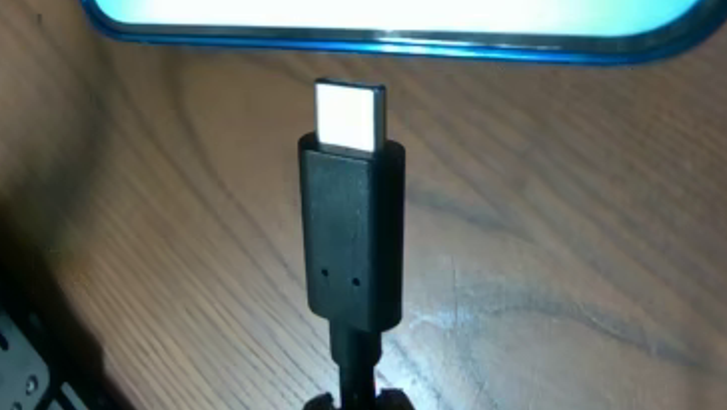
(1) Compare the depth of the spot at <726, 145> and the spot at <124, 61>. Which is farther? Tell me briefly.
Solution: Looks like the spot at <124, 61>.
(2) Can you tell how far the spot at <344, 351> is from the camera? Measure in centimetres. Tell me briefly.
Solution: Somewhere near 8.9 centimetres.
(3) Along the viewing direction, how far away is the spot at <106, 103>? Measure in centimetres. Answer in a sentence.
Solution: The depth is 36.9 centimetres.
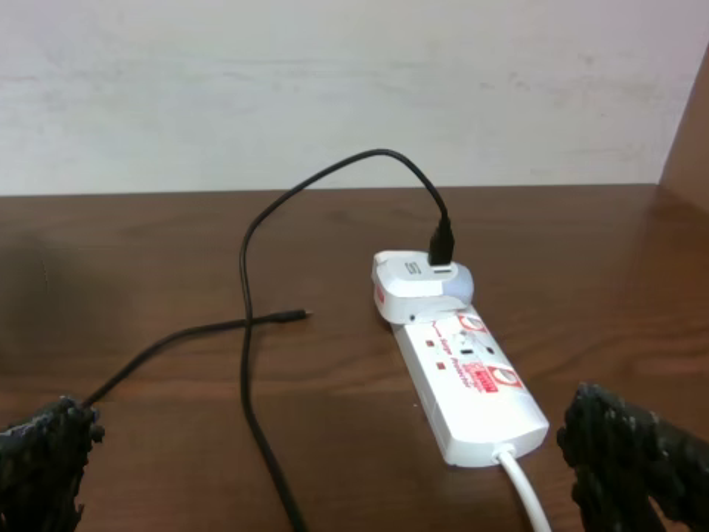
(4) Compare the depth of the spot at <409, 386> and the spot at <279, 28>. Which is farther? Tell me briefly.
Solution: Looks like the spot at <279, 28>.
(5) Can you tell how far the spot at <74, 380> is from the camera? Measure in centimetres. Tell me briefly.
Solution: Somewhere near 31.6 centimetres.
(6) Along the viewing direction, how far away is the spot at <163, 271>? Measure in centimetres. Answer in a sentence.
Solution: The depth is 43.9 centimetres.
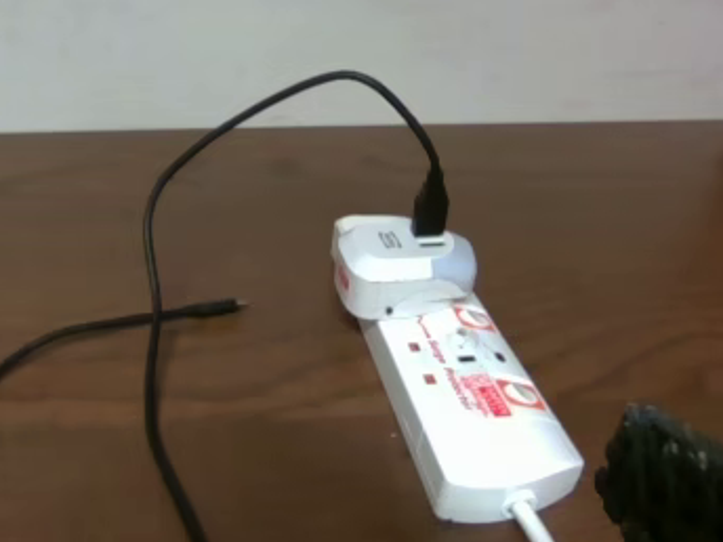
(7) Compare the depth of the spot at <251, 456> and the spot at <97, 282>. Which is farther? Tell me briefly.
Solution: Looks like the spot at <97, 282>.
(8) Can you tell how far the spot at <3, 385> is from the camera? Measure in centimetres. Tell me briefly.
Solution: Somewhere near 31.9 centimetres.
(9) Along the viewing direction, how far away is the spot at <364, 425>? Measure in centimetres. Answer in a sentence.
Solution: The depth is 33.1 centimetres.
